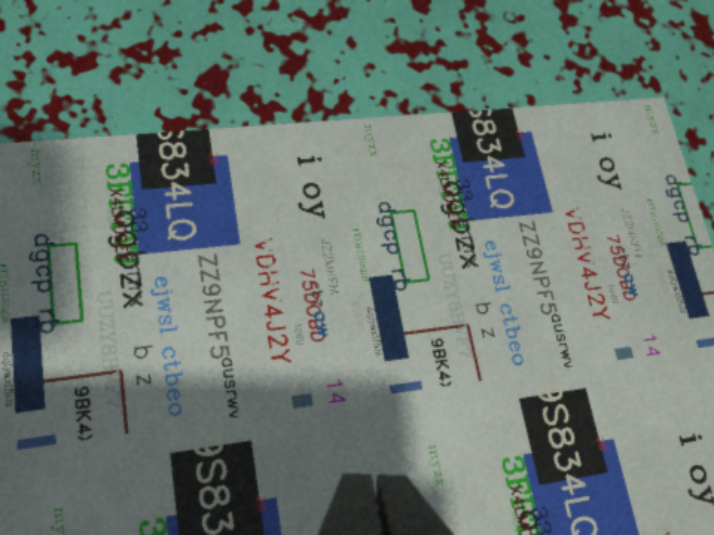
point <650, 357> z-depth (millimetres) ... 271
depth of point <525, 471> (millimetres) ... 248
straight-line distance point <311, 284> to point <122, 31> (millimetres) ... 114
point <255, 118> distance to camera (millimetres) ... 267
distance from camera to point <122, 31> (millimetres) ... 266
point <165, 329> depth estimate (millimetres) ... 237
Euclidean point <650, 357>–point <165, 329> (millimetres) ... 168
